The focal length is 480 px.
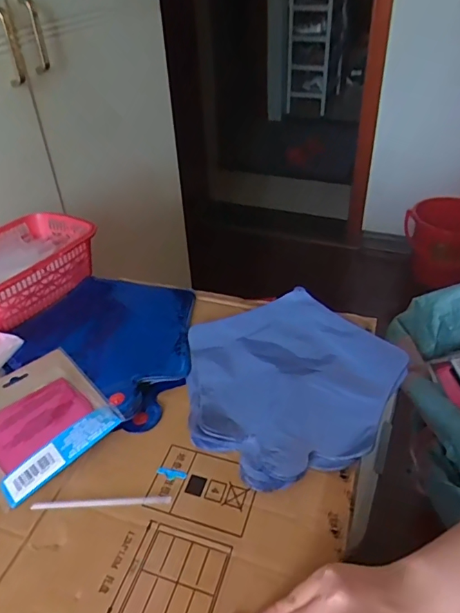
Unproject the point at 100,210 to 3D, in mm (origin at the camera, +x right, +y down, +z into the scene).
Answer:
(-371, -276, 1362)

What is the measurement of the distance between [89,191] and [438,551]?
1.209 m

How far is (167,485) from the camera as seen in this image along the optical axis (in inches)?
16.75

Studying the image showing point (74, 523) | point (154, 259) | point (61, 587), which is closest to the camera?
point (61, 587)

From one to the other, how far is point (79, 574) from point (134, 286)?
0.392 m

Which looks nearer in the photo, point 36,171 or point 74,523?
point 74,523

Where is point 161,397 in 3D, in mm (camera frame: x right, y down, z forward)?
(-73, 97, 503)

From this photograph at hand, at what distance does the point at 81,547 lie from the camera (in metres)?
0.384

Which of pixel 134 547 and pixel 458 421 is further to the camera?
pixel 458 421

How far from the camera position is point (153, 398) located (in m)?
0.505

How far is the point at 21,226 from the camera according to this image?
2.375 ft

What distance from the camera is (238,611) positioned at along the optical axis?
34.5cm

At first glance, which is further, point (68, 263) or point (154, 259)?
point (154, 259)

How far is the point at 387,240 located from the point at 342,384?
230.9 centimetres

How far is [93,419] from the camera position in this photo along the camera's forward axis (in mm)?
456

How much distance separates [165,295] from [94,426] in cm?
25.3

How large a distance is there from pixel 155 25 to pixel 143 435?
0.970 m

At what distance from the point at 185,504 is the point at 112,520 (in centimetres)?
6.2

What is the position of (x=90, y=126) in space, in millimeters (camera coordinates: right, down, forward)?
(-343, -441, 1166)

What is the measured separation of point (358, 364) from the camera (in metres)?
0.539

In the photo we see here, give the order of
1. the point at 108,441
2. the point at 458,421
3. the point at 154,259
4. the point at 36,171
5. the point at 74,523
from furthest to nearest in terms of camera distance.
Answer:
the point at 154,259
the point at 36,171
the point at 458,421
the point at 108,441
the point at 74,523

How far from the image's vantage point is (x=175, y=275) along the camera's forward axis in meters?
1.591

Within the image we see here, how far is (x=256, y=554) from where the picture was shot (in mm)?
377
